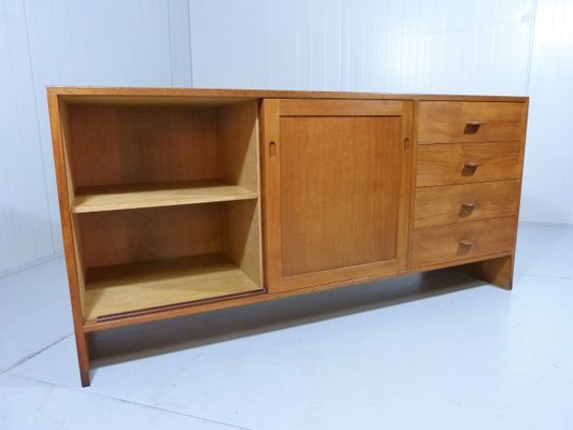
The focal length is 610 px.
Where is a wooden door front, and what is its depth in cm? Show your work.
Location: (335, 189)
Endpoints: (323, 284), (346, 101)
Span in pixels = √((346 − 323)² + (284 − 101)²) = 184 px
Actual span ≈ 55.9 cm
Depth = focal length × actual span / span in pixels = 610 × 55.9 / 184 = 185.3 cm
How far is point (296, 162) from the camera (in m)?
1.778
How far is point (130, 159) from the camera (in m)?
2.031
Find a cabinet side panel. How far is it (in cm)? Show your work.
Location: (69, 237)
Endpoints: (52, 90), (86, 385)
Span in pixels = √((86 − 52)² + (385 − 90)²) = 297 px
Actual span ≈ 76.4 cm
Depth = focal length × actual span / span in pixels = 610 × 76.4 / 297 = 156.9 cm
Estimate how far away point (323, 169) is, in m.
1.819
